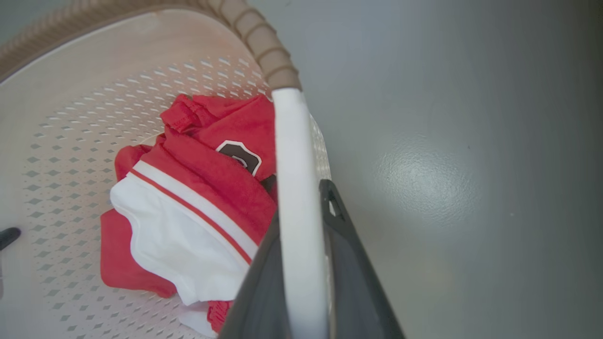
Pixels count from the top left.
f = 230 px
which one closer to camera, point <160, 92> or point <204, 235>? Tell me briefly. Going with point <204, 235>.
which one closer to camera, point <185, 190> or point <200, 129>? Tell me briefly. Going with point <185, 190>.
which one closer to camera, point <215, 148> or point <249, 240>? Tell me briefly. Going with point <249, 240>.
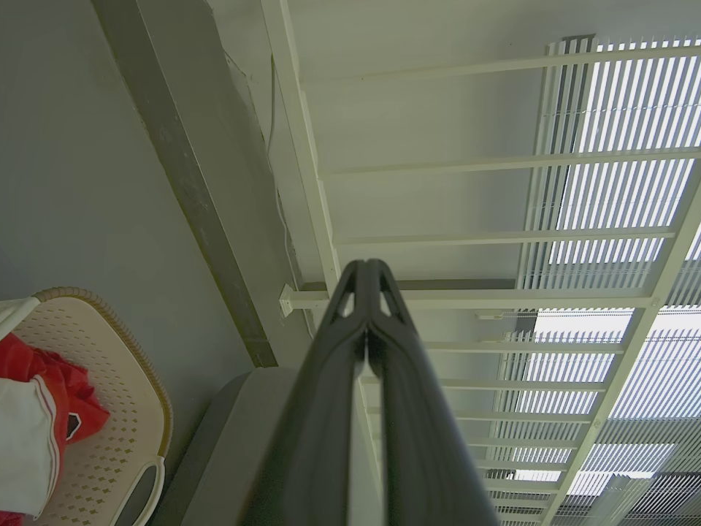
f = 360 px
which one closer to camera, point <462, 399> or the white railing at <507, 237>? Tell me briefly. Going with the white railing at <507, 237>.
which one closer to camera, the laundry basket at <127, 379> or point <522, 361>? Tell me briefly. Going with the laundry basket at <127, 379>.
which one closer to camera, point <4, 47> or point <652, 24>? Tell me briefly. Going with point <4, 47>.
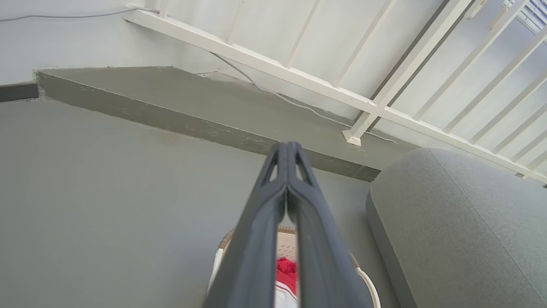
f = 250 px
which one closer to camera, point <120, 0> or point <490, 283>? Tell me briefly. Going with point <490, 283>.
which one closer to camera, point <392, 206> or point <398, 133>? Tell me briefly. Going with point <392, 206>.
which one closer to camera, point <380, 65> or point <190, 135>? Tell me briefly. Going with point <190, 135>.
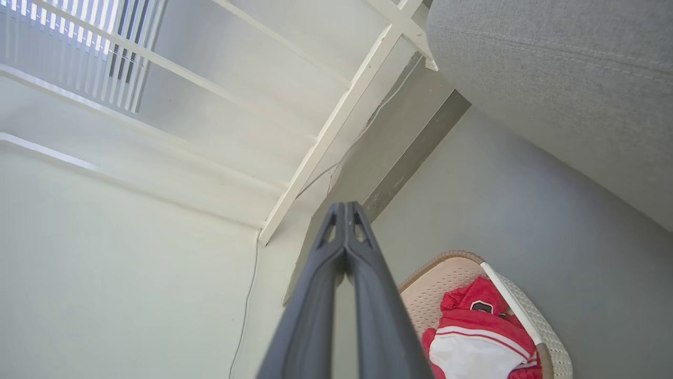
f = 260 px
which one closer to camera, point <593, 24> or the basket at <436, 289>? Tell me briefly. Going with point <593, 24>.
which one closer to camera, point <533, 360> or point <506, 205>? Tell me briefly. Going with point <533, 360>.
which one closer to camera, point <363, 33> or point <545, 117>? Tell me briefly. Going with point <545, 117>.
